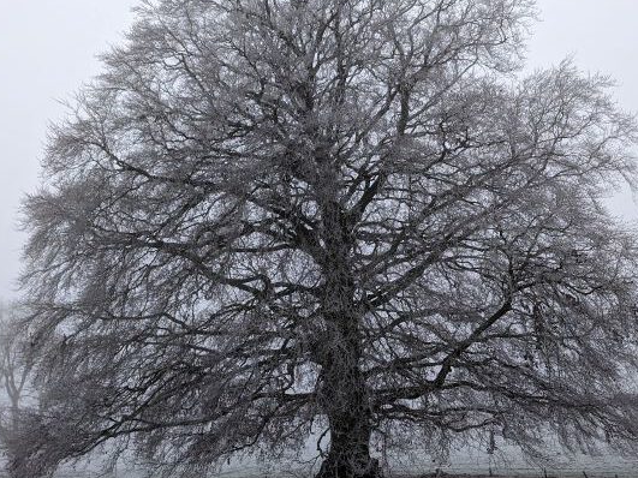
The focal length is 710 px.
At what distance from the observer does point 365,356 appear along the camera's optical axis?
45.5 feet

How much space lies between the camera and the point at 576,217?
14457 mm

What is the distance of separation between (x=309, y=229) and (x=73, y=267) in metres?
5.21

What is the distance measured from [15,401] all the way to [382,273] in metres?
31.0

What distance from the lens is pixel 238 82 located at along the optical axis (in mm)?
15118

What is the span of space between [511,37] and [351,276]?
7.35m

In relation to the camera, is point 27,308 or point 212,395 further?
point 27,308

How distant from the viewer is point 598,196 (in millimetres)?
16835

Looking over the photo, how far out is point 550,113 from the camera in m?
15.9

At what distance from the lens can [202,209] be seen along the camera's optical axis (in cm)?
1534

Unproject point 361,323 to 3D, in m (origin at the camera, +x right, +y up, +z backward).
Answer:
(0.81, -1.63, -13.57)

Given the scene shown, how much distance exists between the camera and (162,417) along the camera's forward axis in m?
14.9

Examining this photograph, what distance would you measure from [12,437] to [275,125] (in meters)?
8.57

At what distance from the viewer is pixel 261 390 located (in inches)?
547

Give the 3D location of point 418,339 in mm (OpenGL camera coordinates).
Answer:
(1984, -1996, -14062)

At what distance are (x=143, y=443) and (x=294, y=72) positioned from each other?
8512 millimetres

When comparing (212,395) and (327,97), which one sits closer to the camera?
(212,395)

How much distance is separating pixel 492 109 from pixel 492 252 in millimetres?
3045

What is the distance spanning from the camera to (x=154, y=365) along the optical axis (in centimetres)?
1485

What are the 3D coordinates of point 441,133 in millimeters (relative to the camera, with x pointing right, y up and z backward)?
(2541, 2180, -14621)
